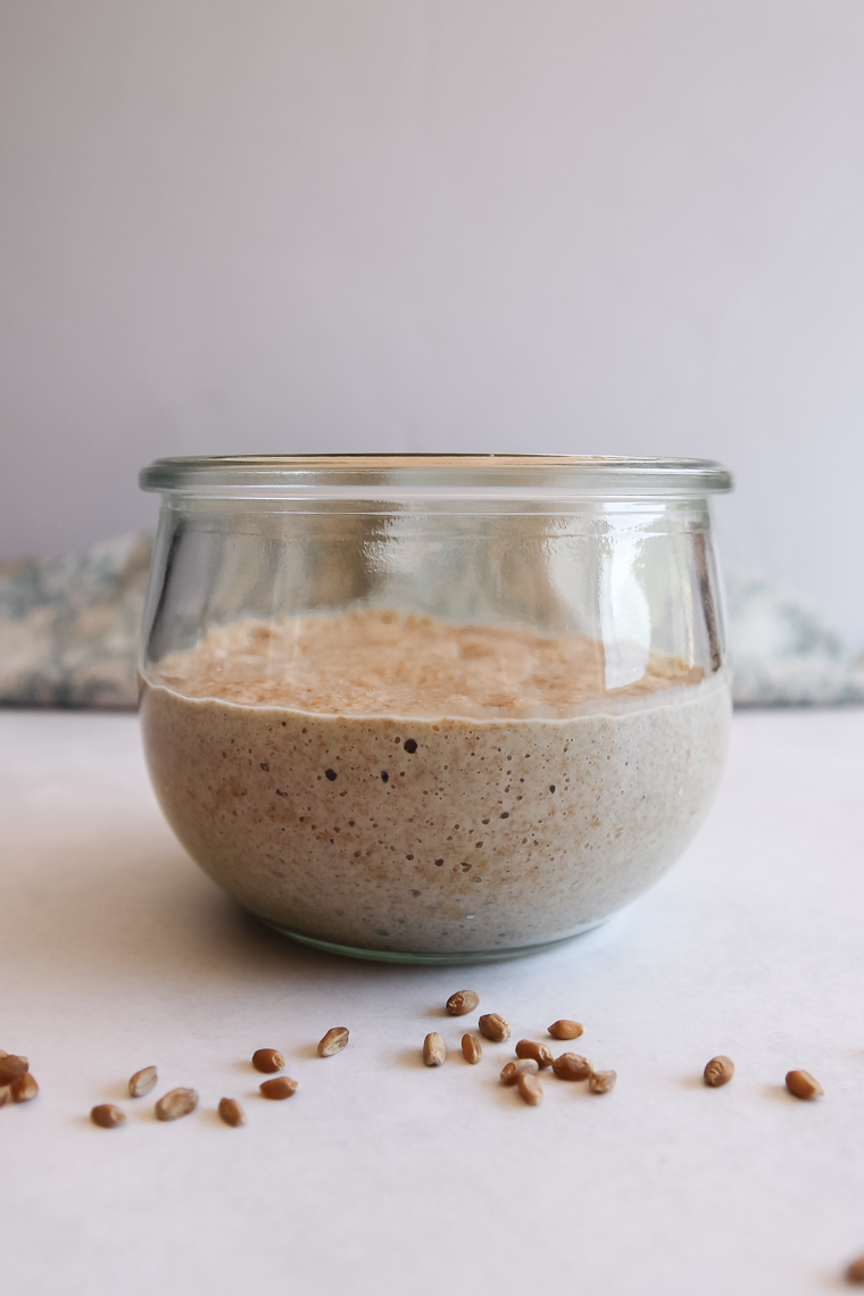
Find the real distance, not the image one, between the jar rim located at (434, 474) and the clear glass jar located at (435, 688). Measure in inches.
1.6 inches.
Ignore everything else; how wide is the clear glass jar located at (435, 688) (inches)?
4.1 inches.
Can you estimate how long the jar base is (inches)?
2.6 inches.
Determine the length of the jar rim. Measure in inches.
4.1 inches.
